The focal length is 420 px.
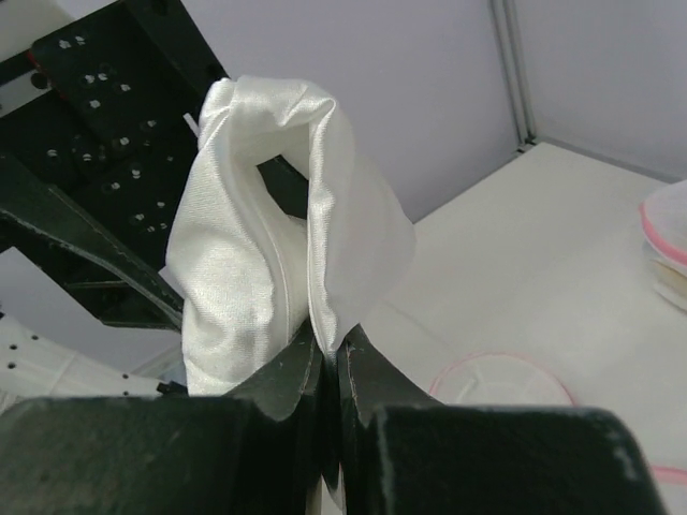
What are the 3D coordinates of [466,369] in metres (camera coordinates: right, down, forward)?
(0.153, 0.135, 0.521)

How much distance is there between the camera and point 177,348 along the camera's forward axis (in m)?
0.804

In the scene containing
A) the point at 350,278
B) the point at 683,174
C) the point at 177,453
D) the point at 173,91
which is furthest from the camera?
the point at 683,174

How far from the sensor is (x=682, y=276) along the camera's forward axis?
413 millimetres

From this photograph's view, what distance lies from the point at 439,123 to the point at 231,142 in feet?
2.453

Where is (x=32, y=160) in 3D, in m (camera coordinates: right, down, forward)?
(-0.125, -0.040, 0.167)

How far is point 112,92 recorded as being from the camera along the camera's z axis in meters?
0.174

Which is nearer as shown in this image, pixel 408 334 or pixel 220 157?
pixel 220 157

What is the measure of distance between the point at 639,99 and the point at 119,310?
71.1 centimetres

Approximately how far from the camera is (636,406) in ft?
1.353

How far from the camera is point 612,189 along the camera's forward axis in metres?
0.633

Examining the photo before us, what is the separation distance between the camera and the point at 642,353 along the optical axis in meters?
0.445

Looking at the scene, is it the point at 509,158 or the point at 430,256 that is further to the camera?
the point at 509,158

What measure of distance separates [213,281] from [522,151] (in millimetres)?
872

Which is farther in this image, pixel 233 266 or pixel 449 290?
pixel 449 290

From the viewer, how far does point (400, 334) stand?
606 millimetres

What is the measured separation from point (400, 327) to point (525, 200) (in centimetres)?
30.8

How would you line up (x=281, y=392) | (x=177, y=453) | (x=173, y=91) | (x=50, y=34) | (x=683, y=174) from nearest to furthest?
(x=177, y=453) → (x=281, y=392) → (x=50, y=34) → (x=173, y=91) → (x=683, y=174)

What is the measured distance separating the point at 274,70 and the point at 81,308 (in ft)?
1.693

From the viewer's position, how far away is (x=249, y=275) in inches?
4.41

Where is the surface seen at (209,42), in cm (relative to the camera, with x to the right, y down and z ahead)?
(-19.3, -31.5, 60.1)

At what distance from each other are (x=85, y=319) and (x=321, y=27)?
2.063 ft

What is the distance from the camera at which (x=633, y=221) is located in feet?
1.884
